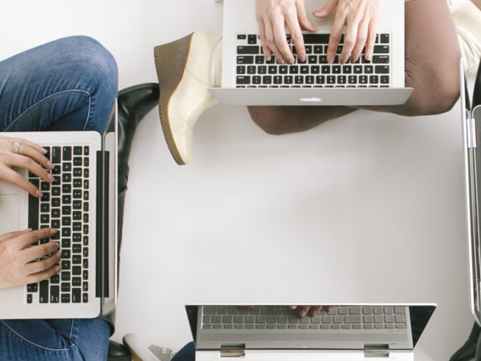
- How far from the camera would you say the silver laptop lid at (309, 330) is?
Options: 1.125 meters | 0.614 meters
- 1.125 meters
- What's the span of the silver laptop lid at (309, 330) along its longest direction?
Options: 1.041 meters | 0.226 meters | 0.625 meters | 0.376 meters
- 0.376 meters
